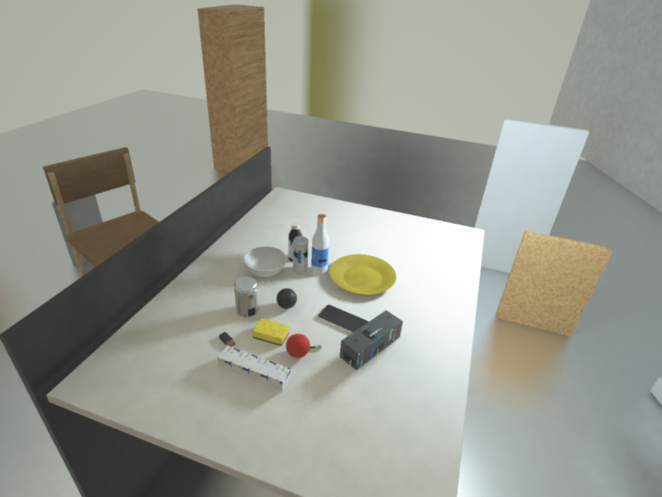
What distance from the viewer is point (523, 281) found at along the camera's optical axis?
243.8cm

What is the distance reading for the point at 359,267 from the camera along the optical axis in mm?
1597

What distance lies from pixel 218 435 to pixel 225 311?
43.6 centimetres

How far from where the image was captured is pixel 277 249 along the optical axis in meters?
1.585

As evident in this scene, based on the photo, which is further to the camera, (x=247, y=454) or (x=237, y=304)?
(x=237, y=304)

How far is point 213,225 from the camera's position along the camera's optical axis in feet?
5.612

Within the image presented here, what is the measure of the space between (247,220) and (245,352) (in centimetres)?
79.0

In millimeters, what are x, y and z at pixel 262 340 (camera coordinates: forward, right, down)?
(1270, -202, 272)

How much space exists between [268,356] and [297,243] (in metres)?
0.420

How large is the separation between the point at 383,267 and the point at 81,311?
97.2 cm

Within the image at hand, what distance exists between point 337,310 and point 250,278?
0.969ft

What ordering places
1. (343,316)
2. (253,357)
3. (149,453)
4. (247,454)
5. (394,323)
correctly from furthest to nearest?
(149,453), (343,316), (394,323), (253,357), (247,454)

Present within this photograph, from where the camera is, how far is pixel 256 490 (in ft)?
5.569

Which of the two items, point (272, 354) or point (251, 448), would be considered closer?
point (251, 448)

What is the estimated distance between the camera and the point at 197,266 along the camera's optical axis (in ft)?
5.113

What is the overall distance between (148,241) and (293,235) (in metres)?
0.482

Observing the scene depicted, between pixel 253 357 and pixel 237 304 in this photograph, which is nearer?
pixel 253 357

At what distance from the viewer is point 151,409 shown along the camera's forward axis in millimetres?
1060

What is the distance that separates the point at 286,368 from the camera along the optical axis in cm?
114.3

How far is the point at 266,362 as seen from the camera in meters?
1.156

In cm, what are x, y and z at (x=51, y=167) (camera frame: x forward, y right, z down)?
(210.9, -136.9, -39.6)

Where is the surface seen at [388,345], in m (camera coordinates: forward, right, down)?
(1.280, 0.171, 0.289)

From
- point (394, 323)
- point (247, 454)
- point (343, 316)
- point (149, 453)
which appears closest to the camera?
point (247, 454)
